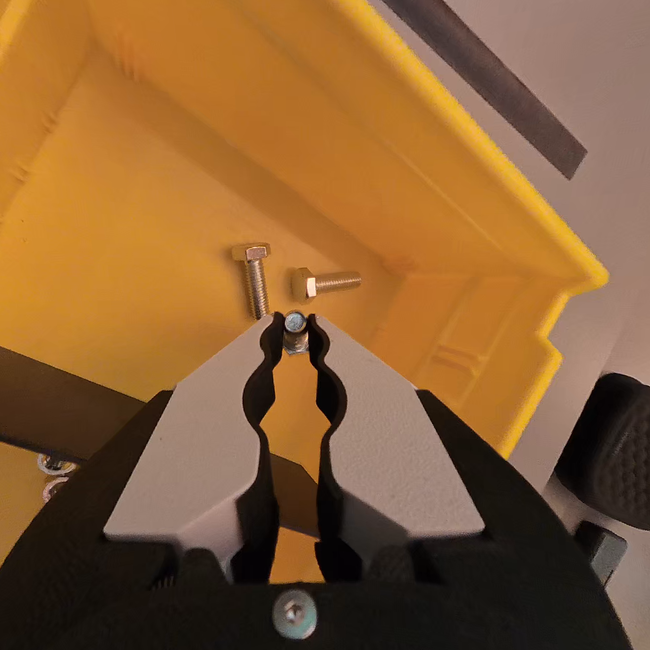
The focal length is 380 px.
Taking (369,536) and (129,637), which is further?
(369,536)

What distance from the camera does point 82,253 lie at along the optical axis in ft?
0.547

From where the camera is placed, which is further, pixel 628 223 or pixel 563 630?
pixel 628 223

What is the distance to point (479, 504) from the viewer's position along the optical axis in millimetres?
68

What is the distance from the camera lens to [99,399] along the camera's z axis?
0.155 meters

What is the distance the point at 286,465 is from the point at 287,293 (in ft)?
0.313

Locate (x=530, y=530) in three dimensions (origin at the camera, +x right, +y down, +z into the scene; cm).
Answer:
(3.4, 3.5, 6.4)

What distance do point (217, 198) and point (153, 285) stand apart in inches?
2.08

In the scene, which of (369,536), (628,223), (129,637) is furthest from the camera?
(628,223)

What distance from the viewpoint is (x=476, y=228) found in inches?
6.24

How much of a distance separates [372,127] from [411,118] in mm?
15

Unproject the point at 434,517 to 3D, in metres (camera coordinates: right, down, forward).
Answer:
(0.019, 0.033, 0.065)

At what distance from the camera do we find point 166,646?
4.3cm

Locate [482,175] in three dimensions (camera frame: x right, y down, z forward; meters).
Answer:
(0.050, -0.048, 0.130)

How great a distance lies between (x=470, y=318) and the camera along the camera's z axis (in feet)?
0.601

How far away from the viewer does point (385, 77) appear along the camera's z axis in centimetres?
11.2

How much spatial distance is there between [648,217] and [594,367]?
126mm

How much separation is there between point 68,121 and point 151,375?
4.51 inches

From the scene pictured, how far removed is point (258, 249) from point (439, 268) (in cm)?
9.4

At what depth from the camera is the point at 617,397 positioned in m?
0.361

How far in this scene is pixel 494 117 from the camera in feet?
0.818

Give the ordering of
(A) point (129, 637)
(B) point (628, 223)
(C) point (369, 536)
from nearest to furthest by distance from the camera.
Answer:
(A) point (129, 637)
(C) point (369, 536)
(B) point (628, 223)
